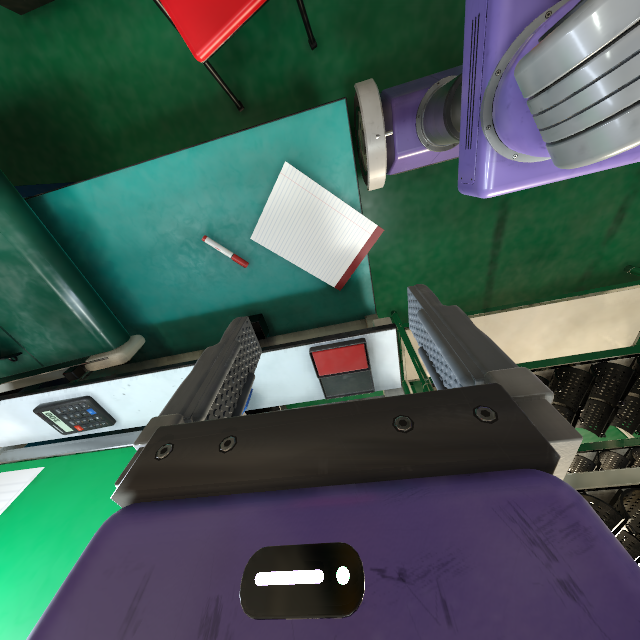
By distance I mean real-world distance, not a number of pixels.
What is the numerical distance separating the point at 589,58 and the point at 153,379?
2.416 ft

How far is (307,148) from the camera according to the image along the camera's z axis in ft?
1.902

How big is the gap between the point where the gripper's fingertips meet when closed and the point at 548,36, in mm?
275

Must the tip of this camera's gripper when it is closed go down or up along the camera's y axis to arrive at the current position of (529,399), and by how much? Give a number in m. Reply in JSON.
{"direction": "down", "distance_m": 0.020}

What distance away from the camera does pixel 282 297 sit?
785 mm

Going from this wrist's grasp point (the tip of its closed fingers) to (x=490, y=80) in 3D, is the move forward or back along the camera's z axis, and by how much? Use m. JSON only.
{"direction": "forward", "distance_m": 0.169}

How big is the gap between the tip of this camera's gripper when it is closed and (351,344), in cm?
31.5

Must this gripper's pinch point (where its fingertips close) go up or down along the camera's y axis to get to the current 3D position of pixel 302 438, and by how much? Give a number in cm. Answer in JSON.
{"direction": "down", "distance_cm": 2.7}

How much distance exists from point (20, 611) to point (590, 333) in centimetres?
236.1

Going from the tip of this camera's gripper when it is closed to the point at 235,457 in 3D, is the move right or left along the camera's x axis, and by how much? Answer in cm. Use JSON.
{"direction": "left", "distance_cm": 2.5}

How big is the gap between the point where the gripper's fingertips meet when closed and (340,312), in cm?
66.0

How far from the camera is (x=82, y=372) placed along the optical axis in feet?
2.349

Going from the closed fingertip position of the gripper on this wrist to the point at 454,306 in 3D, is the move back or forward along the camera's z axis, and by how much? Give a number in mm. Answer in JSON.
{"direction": "back", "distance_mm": 42}

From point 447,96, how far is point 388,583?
941 millimetres

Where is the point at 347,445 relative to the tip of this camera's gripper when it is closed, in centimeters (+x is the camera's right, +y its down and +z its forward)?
(0.1, 2.7, -9.8)

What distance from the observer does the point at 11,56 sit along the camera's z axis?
1042 mm

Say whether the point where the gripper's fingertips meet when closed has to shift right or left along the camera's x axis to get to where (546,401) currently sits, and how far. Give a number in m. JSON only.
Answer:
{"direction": "right", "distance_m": 0.054}

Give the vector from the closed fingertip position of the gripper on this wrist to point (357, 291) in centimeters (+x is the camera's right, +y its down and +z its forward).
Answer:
(11.0, -8.9, 61.6)

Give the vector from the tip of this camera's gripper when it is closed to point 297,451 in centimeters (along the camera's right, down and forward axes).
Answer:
(-1.1, 2.9, -9.7)

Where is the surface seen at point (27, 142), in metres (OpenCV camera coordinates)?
(-1.407, -0.854, 1.198)
